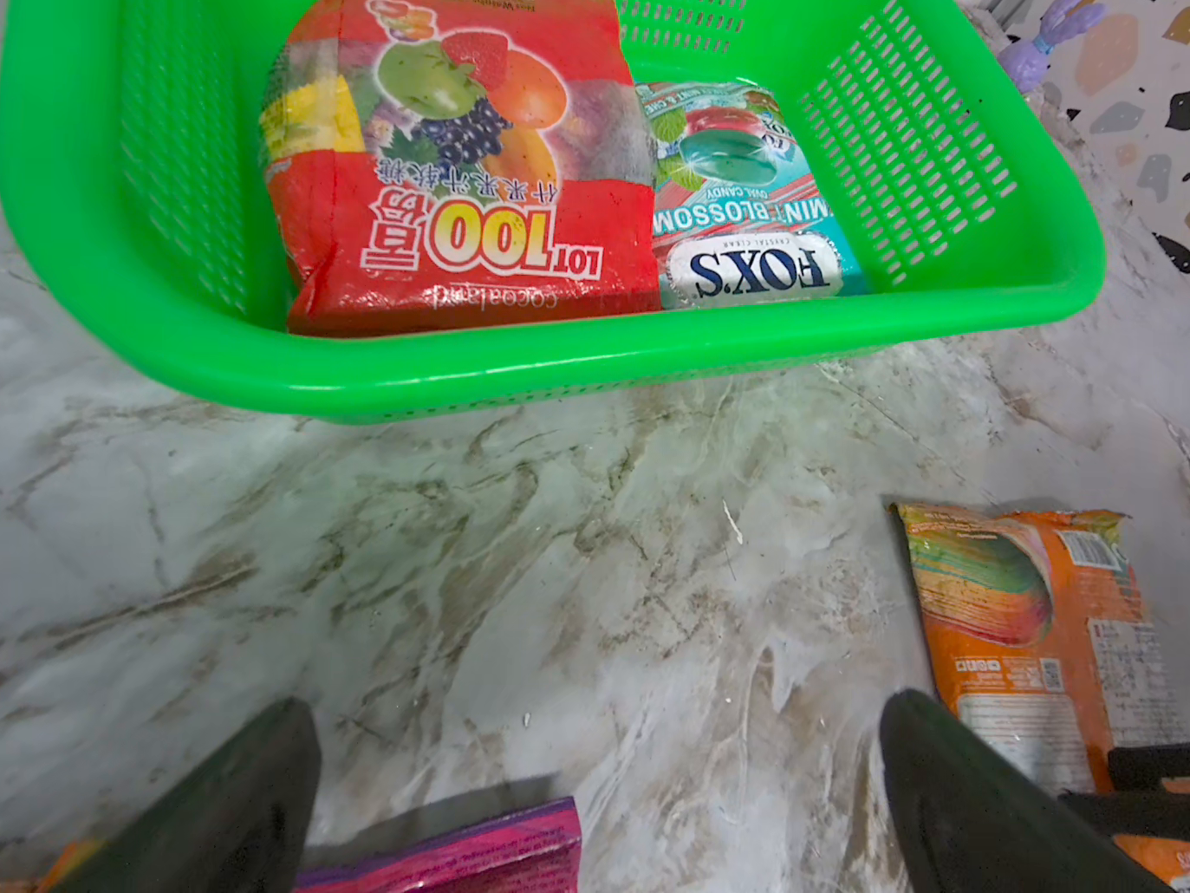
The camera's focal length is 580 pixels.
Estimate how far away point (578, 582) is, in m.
0.214
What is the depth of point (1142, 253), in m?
0.461
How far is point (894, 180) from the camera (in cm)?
31.0
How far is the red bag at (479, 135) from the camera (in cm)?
20.7
